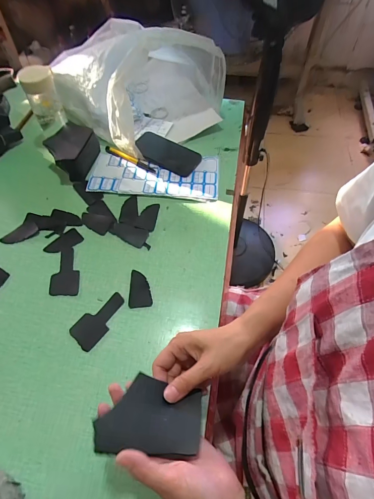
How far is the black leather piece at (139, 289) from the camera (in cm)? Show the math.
Edges: (135, 270), (135, 308)
Actual size across the line of sight ≈ 6.3 cm
Size in the image = 308 - 270 = 38 px
Focal length ≈ 300 px
Distance = focal length × actual size / size in the image = 300 × 6.3 / 38 = 49.7 cm
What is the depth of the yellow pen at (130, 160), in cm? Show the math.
Edges: (105, 147), (156, 171)
Actual size across the line of sight ≈ 12.1 cm
Size in the image = √((156 - 105)² + (171 - 147)²) = 56 px
Distance = focal length × actual size / size in the image = 300 × 12.1 / 56 = 64.8 cm
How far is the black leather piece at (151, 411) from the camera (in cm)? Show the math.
Edges: (92, 422), (201, 422)
Actual size across the line of sight ≈ 11.5 cm
Size in the image = 201 - 92 = 109 px
Distance = focal length × actual size / size in the image = 300 × 11.5 / 109 = 31.7 cm
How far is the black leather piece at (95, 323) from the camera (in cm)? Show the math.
Edges: (122, 296), (76, 342)
Actual size across the line of sight ≈ 9.6 cm
Size in the image = √((122 - 76)² + (342 - 296)²) = 65 px
Distance = focal length × actual size / size in the image = 300 × 9.6 / 65 = 44.3 cm
